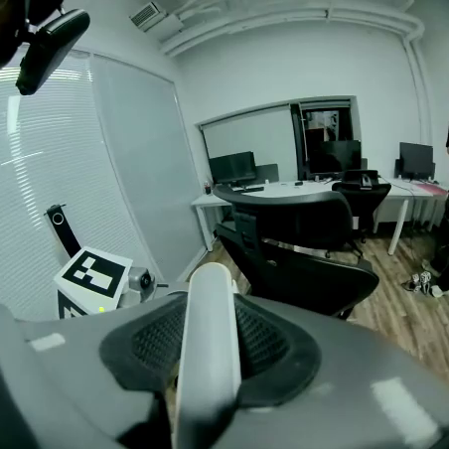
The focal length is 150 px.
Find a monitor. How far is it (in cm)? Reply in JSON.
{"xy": [233, 168], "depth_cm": 188.1}
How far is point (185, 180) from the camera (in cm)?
181.5
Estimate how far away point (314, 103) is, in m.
1.385
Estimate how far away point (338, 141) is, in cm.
122.3
